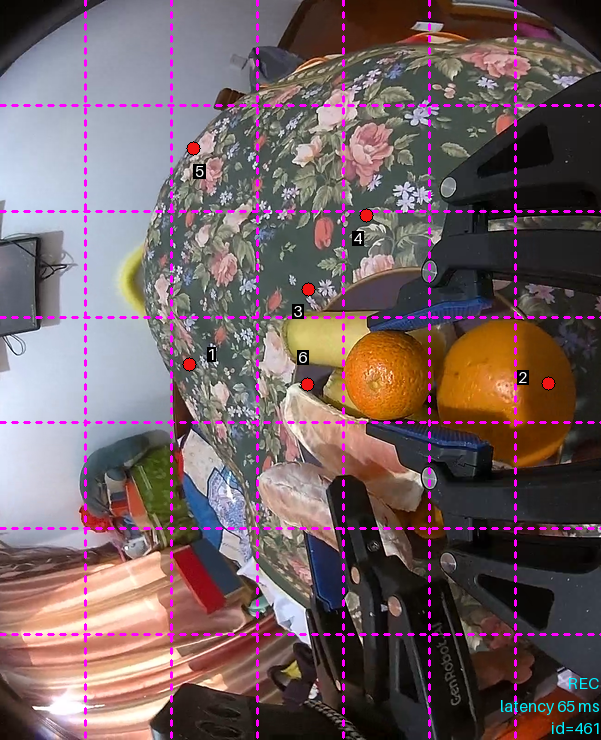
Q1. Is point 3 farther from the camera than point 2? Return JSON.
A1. {"value": true}

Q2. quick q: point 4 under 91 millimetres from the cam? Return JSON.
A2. {"value": false}

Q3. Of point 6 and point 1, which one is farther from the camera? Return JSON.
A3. {"value": "point 1"}

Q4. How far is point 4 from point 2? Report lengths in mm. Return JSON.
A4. {"value_mm": 159}

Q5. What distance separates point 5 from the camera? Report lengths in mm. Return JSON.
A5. {"value_mm": 345}

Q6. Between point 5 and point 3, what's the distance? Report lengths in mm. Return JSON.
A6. {"value_mm": 398}

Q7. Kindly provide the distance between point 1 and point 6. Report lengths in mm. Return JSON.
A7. {"value_mm": 337}

